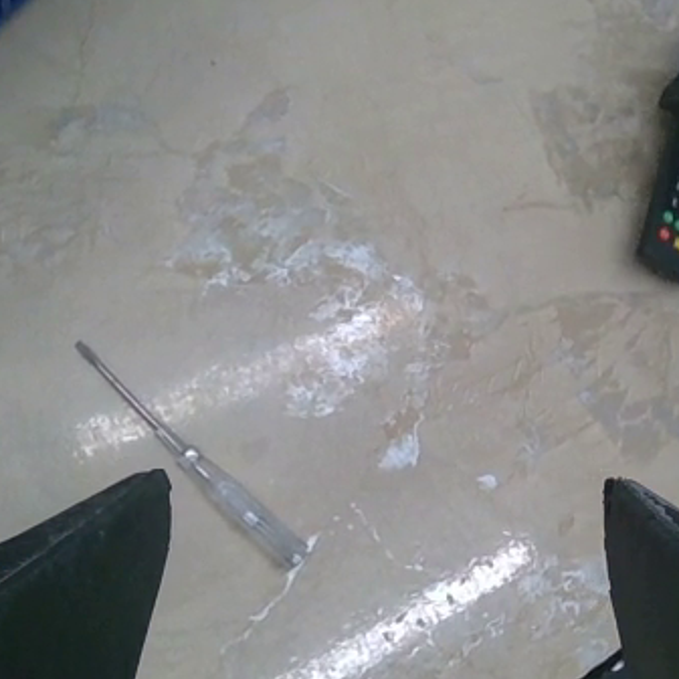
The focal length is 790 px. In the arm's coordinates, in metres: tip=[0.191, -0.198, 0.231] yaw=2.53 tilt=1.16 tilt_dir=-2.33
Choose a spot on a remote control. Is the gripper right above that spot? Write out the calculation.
Remote control: at (677, 233)
Going straight down, the gripper lands at: (236, 551)
Gap right in the image ≈ 0.232 m
Gap up in the image ≈ 0.181 m
Image right, in the arm's axes = (cos(yaw), sin(yaw)) = (cos(2.53), sin(2.53)) = (-0.819, 0.574)
Image up, in the arm's axes = (-sin(yaw), cos(yaw)) = (-0.574, -0.819)
Move = gap right · image right + gap up · image up = 0.232 · (-0.819, 0.574) + 0.181 · (-0.574, -0.819) = (-0.294, -0.015) m
Goal = tip + move = (0.191, -0.198) + (-0.294, -0.015) = (-0.103, -0.213) m
Length of the move = √((-0.294)² + (-0.015)²) = 0.294 m
Lined up (within 0.02 m)? 0.294 ≥ 0.02, so no
